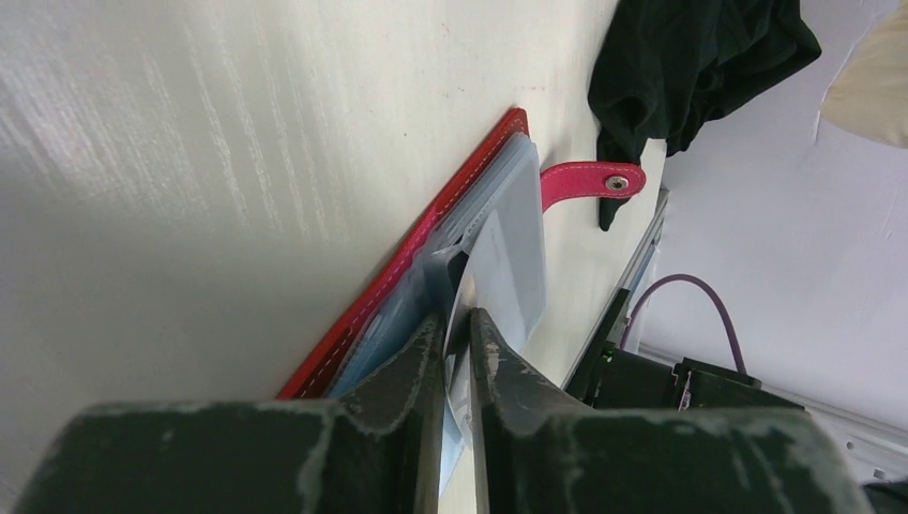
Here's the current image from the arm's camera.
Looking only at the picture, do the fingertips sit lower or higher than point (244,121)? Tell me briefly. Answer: In the picture, the fingertips appear lower than point (244,121).
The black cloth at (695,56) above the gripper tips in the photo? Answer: Yes.
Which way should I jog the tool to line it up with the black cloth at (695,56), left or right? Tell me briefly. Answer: Right, as far as I can tell.
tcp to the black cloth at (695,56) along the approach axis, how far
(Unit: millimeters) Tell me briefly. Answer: Around 188 millimeters forward.
